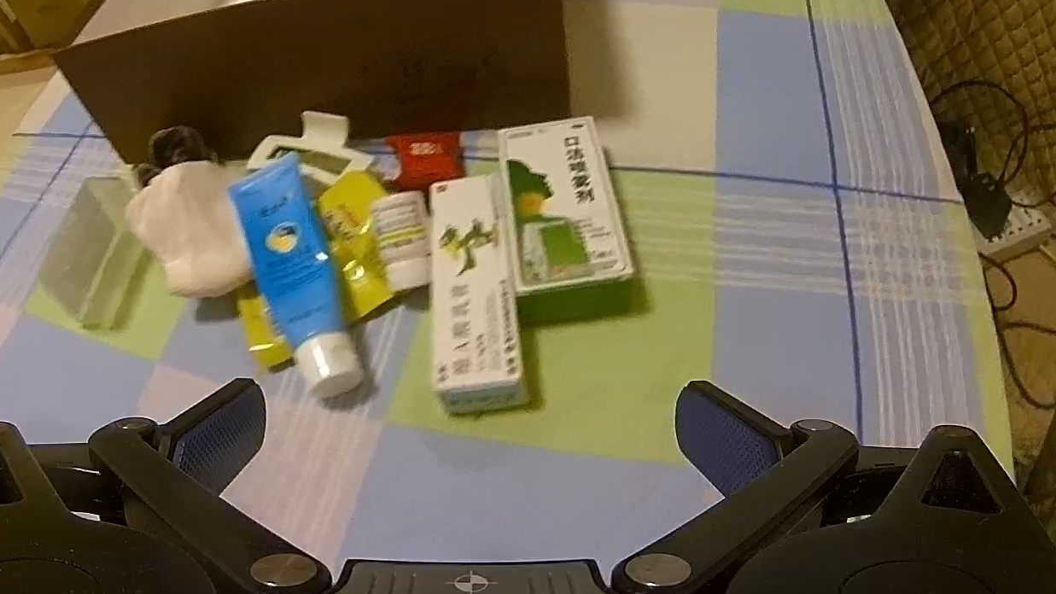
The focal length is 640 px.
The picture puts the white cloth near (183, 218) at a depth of 340 millimetres.
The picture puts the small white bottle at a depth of 324 millimetres.
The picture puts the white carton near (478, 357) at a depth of 284 millimetres.
